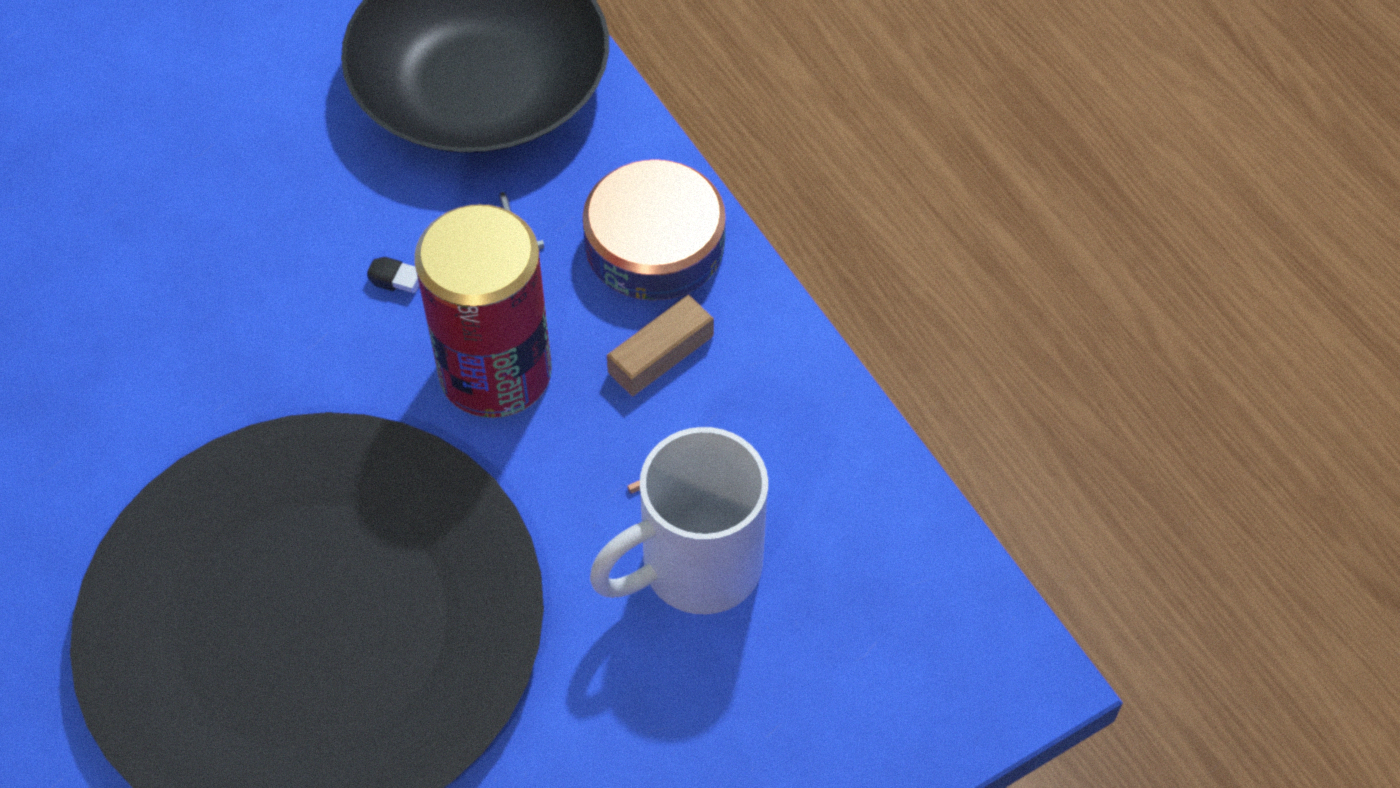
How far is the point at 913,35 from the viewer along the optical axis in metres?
2.193

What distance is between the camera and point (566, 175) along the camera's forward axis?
1.220m

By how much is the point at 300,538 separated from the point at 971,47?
1.306 meters

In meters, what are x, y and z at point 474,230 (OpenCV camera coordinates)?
(-0.120, -0.087, 1.046)

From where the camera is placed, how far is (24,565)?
1077 mm

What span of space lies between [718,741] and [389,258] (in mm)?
358

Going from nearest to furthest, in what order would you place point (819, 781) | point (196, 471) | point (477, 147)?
1. point (819, 781)
2. point (196, 471)
3. point (477, 147)

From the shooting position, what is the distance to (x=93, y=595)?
1050mm

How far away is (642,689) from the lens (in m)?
1.039

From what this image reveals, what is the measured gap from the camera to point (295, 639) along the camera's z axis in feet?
3.443

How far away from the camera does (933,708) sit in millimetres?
1034

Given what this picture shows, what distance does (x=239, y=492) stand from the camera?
1090 mm

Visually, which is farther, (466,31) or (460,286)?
(466,31)

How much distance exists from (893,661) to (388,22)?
0.532 m

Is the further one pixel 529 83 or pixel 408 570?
pixel 529 83

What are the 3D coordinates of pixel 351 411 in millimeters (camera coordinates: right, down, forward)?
(-201, 10, 1129)

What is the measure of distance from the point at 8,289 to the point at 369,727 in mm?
370

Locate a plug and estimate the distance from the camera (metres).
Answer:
[392, 274], 1.164 metres

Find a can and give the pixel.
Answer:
(654, 229)
